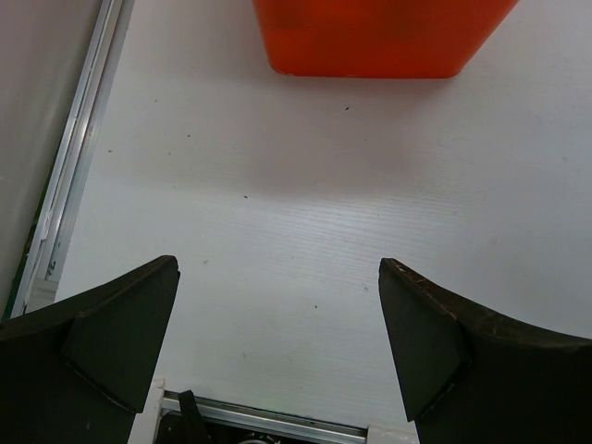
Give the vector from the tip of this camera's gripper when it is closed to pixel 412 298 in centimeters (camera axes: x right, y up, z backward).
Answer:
(4.2, -0.5, 4.1)

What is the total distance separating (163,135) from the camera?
16.17 inches

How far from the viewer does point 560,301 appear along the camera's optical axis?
0.36m

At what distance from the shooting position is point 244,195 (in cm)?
39.4

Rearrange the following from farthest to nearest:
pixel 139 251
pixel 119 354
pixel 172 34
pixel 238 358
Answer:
pixel 172 34 → pixel 139 251 → pixel 238 358 → pixel 119 354

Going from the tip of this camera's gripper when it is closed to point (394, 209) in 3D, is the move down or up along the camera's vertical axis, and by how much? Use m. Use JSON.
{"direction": "up", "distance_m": 0.034}

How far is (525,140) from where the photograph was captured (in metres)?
0.39

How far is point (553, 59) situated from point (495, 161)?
5.55 inches

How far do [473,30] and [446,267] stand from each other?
0.738ft

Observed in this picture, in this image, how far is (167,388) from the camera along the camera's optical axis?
36.5 centimetres

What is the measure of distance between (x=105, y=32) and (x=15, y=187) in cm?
21.9

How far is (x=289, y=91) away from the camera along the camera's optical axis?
0.41 metres

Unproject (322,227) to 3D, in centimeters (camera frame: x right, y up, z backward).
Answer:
(3.5, -0.2, -38.4)

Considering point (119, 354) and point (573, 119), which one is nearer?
point (119, 354)

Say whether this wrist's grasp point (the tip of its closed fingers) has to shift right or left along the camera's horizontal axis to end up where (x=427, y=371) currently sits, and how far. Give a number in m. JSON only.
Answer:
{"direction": "right", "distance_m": 0.043}

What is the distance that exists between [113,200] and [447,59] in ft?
1.27

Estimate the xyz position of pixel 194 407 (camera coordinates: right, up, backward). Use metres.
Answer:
(-0.081, -0.157, -0.311)

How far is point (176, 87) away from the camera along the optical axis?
42.0 cm

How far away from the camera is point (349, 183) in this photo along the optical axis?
39.1 cm

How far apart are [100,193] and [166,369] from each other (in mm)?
204

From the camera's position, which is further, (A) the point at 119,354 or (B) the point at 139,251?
(B) the point at 139,251

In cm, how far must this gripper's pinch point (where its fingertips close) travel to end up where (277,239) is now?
23.5

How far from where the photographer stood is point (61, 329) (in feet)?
0.25

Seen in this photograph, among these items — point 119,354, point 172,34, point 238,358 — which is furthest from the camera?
point 172,34

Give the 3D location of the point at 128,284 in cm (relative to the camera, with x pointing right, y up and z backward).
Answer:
(-4.9, -1.8, -10.9)

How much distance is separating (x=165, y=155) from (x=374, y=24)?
0.828 ft

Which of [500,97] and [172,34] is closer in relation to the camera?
[500,97]
